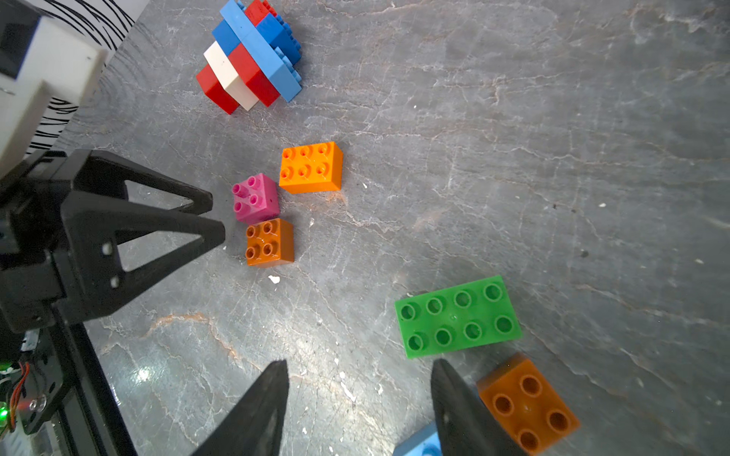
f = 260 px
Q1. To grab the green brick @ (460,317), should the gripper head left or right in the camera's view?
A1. right

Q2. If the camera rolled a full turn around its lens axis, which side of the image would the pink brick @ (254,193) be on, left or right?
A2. left

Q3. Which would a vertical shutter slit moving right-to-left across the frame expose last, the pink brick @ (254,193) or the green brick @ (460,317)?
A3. the pink brick

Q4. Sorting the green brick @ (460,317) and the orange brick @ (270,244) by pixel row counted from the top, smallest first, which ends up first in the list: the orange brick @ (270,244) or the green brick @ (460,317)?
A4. the orange brick

